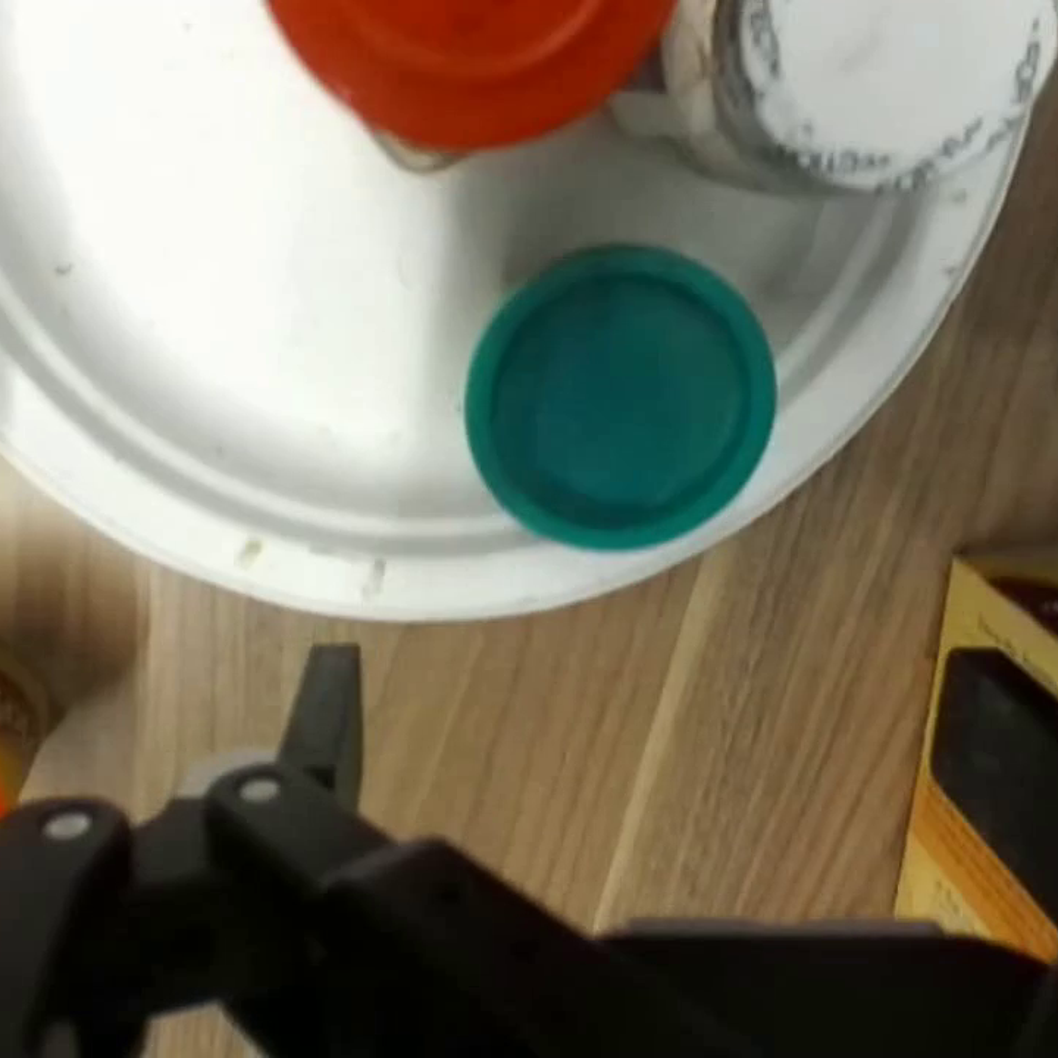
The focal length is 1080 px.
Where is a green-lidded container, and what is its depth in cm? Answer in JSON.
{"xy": [620, 398], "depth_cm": 17.5}
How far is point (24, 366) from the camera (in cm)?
20.4
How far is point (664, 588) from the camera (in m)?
0.250
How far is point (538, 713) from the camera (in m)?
0.262
